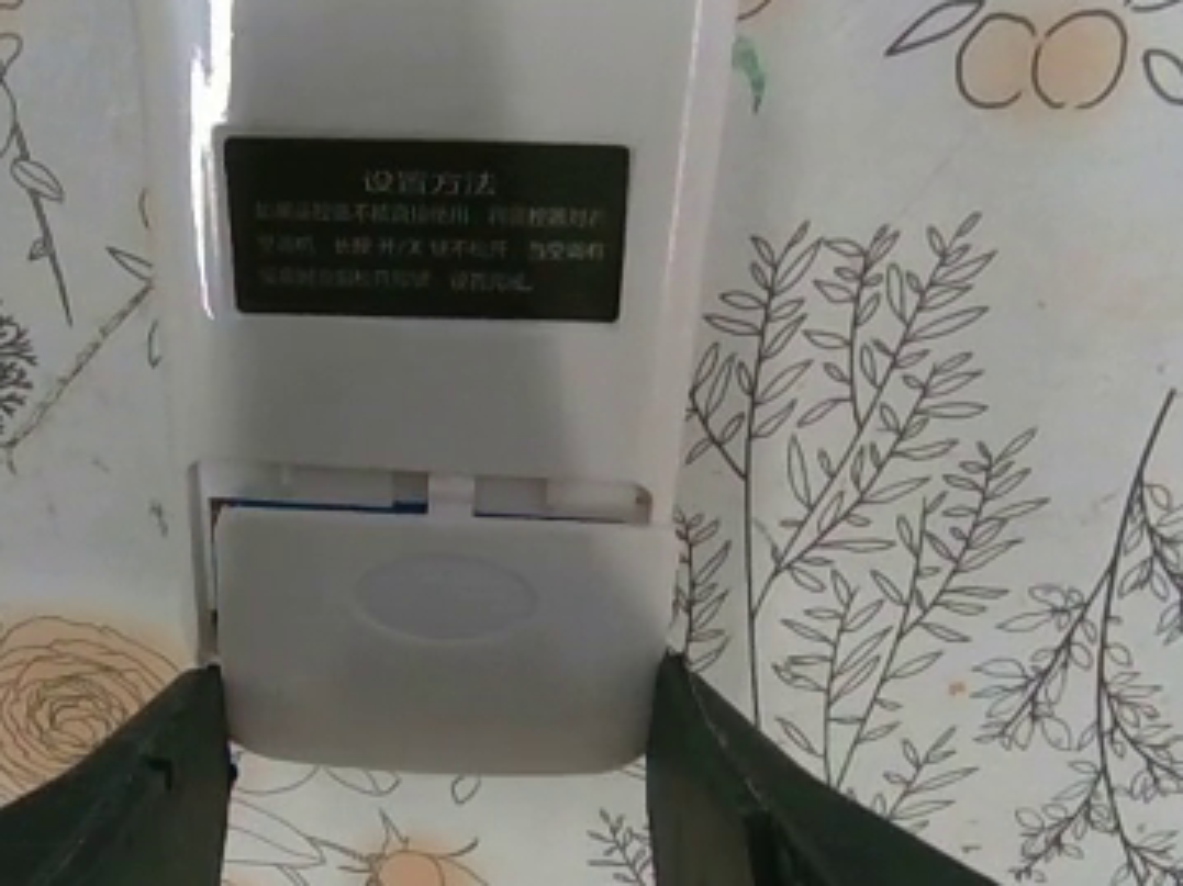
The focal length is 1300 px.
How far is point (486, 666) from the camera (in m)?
0.139
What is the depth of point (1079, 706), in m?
0.168
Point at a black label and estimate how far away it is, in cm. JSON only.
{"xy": [406, 228], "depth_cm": 11.7}
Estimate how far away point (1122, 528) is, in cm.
15.4
